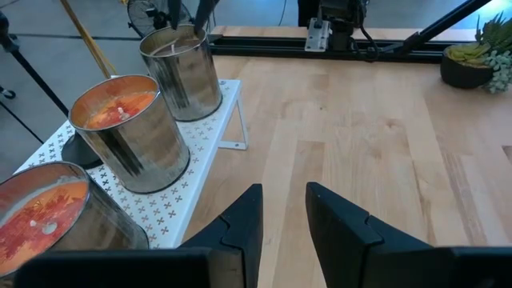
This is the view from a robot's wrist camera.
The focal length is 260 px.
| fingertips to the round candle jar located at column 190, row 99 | 9 cm left, 0 cm up, 20 cm forward |
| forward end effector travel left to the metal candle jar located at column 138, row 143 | 10 cm |
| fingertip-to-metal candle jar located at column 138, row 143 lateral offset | 11 cm left |
